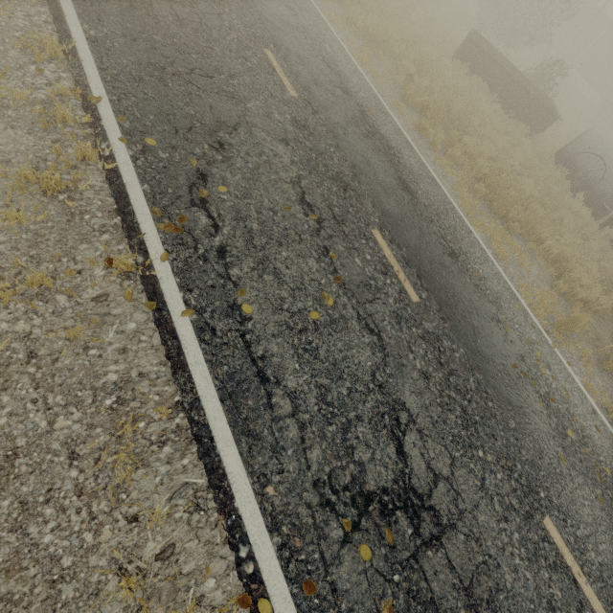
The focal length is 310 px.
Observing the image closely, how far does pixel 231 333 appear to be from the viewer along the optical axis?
3553mm

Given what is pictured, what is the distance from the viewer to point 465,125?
34.2 ft

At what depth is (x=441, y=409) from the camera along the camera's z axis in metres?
4.34

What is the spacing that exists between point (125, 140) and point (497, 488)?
22.6 feet

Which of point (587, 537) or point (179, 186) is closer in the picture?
point (179, 186)

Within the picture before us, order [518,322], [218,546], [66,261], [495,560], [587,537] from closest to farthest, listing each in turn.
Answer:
[218,546] < [66,261] < [495,560] < [587,537] < [518,322]

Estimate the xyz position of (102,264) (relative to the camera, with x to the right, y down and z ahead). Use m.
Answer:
(-2.25, -0.46, 3.37)

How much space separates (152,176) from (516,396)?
661cm

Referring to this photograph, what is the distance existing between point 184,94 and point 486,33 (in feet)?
91.0

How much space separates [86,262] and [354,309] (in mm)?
3330

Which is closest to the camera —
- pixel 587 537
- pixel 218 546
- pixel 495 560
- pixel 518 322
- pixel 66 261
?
pixel 218 546

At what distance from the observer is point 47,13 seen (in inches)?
186

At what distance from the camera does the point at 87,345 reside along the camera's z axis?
303 cm

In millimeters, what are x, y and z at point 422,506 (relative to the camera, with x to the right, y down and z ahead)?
(1356, 2328, 3572)

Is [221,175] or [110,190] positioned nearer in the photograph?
[110,190]

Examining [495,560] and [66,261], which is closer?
[66,261]

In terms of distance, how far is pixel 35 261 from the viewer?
3.17 metres

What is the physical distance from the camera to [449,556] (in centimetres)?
344

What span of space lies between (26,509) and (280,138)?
19.2 feet

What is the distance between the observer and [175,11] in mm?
5969

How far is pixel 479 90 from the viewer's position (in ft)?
46.9

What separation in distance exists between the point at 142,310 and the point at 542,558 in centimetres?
584

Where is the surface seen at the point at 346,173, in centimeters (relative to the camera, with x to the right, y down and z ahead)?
(78, -259, 599)
